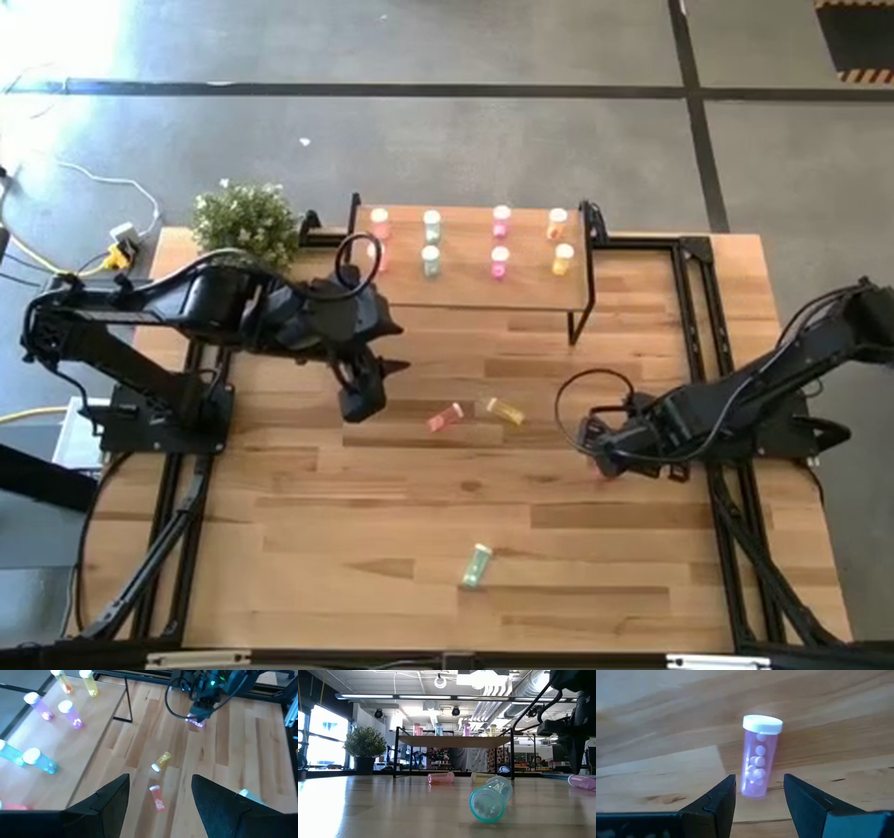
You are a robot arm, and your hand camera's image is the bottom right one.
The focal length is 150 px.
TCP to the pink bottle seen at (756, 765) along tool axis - 0.013m
